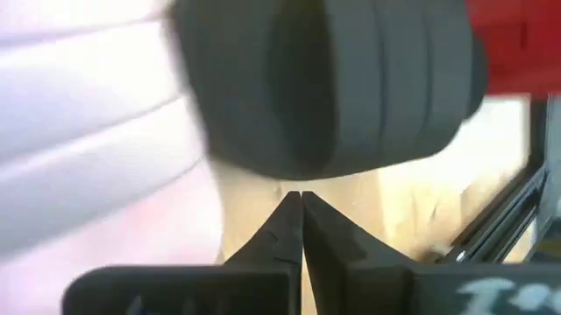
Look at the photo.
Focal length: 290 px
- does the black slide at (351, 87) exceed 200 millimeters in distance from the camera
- No.
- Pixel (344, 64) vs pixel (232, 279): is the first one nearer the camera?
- No.
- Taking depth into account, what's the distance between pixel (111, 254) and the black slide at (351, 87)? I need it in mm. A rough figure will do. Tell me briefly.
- It comes to 136 millimeters.
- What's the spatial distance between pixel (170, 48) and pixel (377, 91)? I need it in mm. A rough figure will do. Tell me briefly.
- Just about 101 millimeters.
